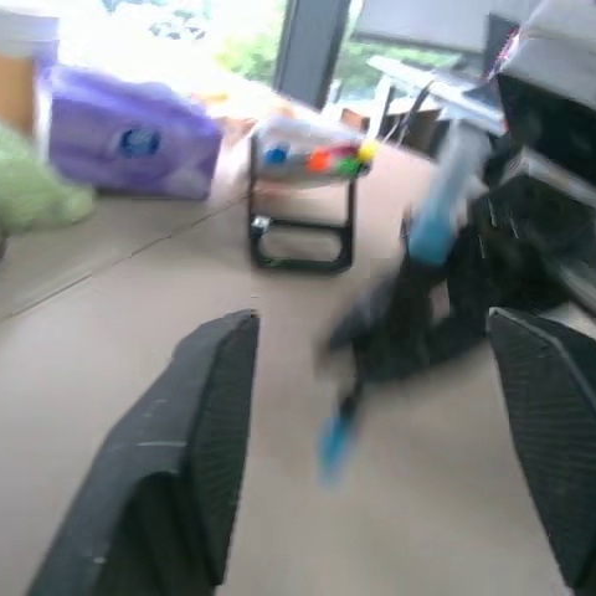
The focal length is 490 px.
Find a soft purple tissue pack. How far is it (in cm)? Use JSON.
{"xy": [122, 135], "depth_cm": 33.0}
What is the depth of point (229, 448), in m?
0.076
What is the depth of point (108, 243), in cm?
31.4
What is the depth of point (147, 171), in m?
0.355
